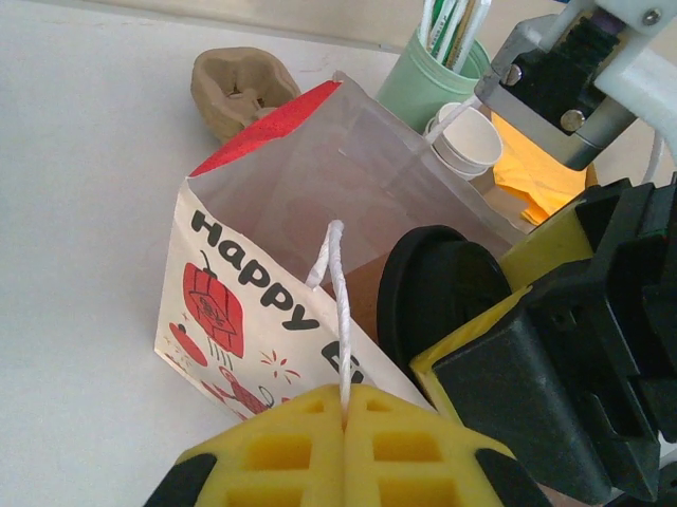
Depth comparison between the point at (x=569, y=401) and the point at (x=453, y=160): which is farther?
the point at (x=453, y=160)
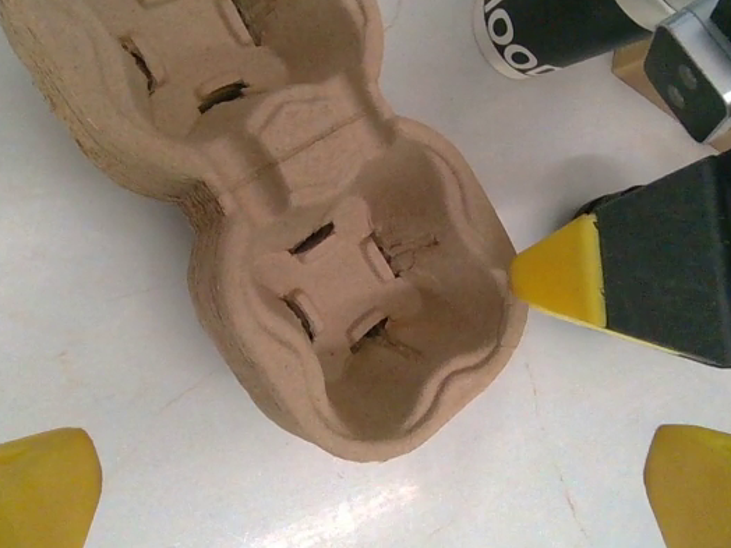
Depth comparison between the point at (x=352, y=385) and the point at (x=593, y=438): which is farther?
the point at (x=593, y=438)
